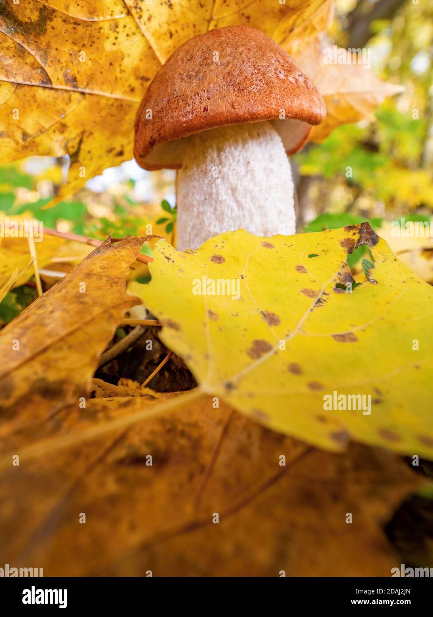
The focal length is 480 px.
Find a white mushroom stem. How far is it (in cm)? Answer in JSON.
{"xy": [234, 185], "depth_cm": 17.6}
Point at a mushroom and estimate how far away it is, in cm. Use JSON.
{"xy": [228, 131], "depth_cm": 17.3}
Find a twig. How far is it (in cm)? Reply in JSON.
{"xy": [94, 242], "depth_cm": 16.2}
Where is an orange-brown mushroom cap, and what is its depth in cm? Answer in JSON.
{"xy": [223, 94], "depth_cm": 14.9}
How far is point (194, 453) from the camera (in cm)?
8.9
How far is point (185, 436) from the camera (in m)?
0.092
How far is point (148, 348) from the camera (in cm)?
15.7
